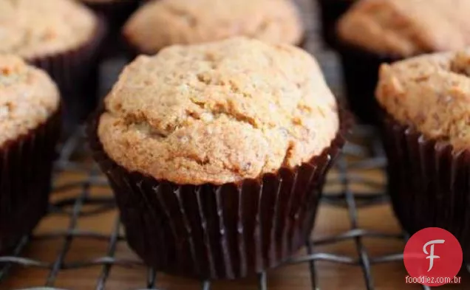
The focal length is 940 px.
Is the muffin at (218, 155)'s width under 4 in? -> Yep.
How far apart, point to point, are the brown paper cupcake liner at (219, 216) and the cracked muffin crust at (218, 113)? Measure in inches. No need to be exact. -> 1
